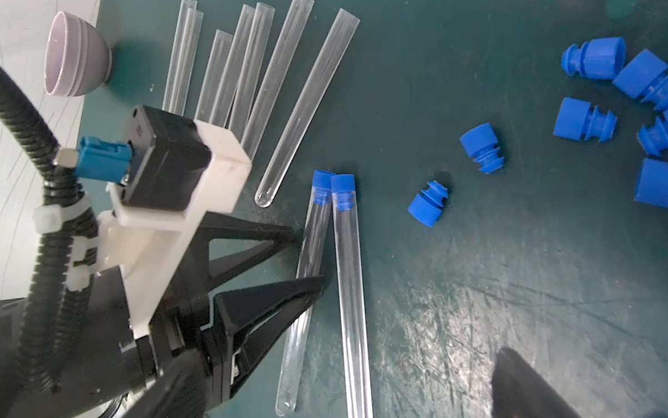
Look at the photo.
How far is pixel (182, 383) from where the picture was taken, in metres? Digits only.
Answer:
0.093
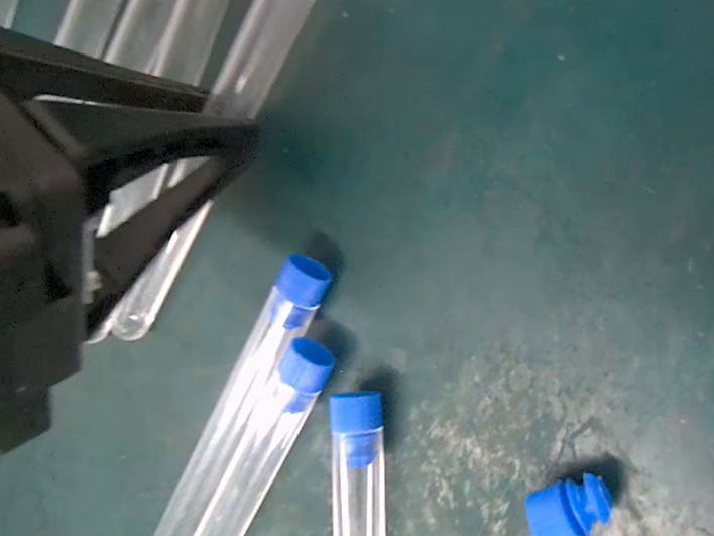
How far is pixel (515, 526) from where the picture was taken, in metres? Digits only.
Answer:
0.195
